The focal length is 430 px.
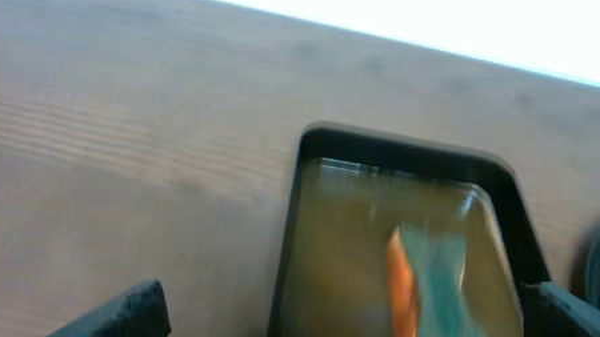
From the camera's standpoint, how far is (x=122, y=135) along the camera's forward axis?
37.8 centimetres

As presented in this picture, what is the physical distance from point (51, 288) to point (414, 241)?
0.229m

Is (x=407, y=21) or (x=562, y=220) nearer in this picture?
(x=562, y=220)

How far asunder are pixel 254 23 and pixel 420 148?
0.990 feet

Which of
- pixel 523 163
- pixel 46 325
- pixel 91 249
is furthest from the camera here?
pixel 523 163

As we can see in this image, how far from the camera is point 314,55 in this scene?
521 millimetres

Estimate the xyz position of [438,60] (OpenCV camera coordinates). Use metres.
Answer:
(0.186, -0.145, 0.561)

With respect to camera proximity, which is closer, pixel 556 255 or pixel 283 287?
pixel 283 287

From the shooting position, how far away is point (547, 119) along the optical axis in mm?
499

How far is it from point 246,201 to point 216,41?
244 millimetres

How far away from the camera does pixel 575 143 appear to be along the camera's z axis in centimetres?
47.2

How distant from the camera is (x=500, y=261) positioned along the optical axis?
1.086 ft

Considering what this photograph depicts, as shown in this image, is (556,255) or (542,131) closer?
(556,255)

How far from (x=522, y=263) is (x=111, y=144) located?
0.337 metres

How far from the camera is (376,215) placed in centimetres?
34.8

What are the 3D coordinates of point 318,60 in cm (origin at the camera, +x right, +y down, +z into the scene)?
(2.2, -12.8, 51.2)

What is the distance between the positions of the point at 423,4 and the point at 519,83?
0.169m

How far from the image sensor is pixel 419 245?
0.973 ft

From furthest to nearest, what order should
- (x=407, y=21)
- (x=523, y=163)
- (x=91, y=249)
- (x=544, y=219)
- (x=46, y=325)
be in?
(x=407, y=21)
(x=523, y=163)
(x=544, y=219)
(x=91, y=249)
(x=46, y=325)

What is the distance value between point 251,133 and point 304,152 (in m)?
0.063

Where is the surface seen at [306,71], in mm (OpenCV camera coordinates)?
(8, -111, 491)

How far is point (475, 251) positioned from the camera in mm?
335

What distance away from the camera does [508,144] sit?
1.478 ft
